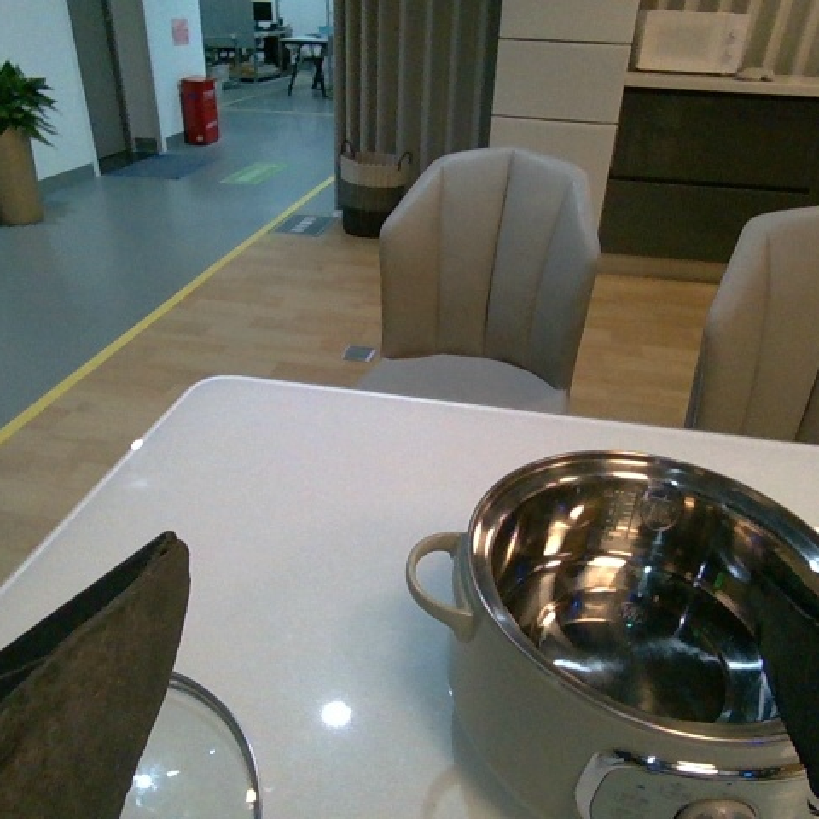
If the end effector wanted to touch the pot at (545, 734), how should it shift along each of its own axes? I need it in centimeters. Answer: 6.4 cm right, 24.5 cm down, 14.4 cm forward
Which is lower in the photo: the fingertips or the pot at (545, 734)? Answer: the pot at (545, 734)
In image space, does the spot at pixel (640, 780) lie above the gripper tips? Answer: no
